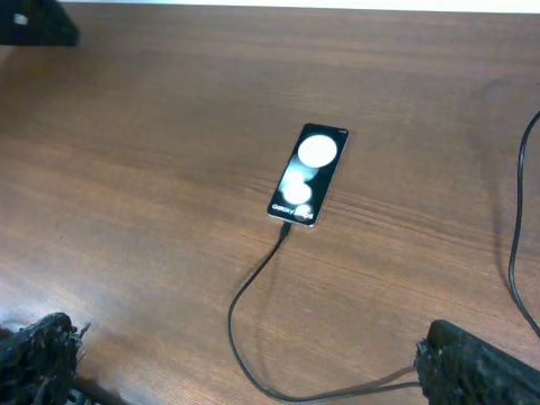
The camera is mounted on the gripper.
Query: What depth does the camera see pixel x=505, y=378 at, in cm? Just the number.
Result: 6.8
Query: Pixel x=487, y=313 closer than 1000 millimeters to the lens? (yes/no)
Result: Yes
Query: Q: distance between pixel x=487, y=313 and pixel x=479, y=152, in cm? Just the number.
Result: 21.5
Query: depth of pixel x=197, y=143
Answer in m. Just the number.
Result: 0.615
